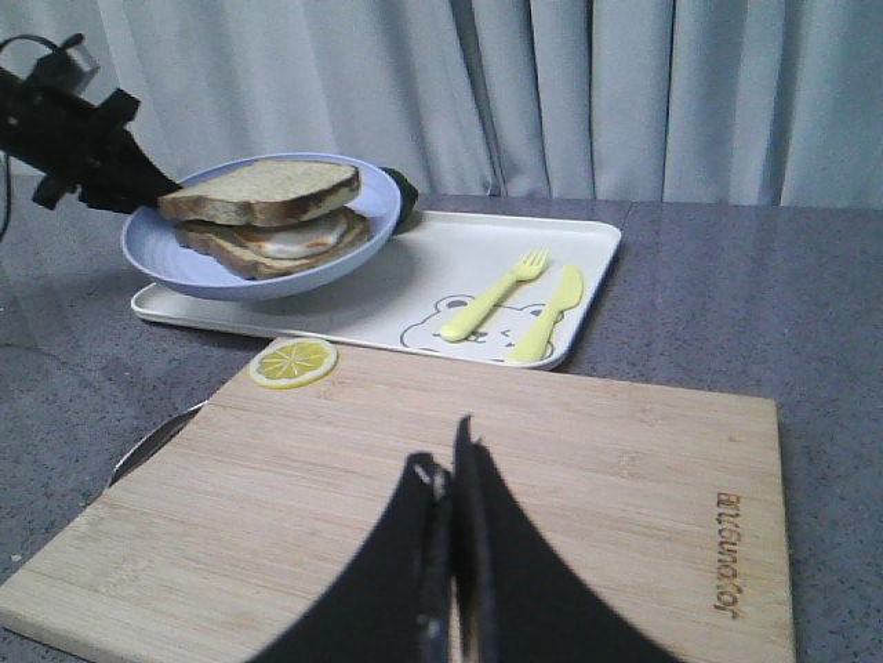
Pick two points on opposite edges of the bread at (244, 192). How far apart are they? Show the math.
Actual size ≈ 15.1 cm
Edges: (171, 192), (358, 192)
Apparent size = 358 − 171 = 187 px
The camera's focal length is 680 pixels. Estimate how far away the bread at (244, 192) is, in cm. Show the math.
Depth = focal length × actual size / apparent size = 680 × 15.1 / 187 = 54.9 cm
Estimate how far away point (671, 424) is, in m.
0.369
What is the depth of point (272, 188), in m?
0.524
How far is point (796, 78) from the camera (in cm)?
62.8
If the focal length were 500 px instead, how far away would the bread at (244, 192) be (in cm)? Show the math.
Depth = focal length × actual size / apparent size = 500 × 15.1 / 187 = 40.4 cm
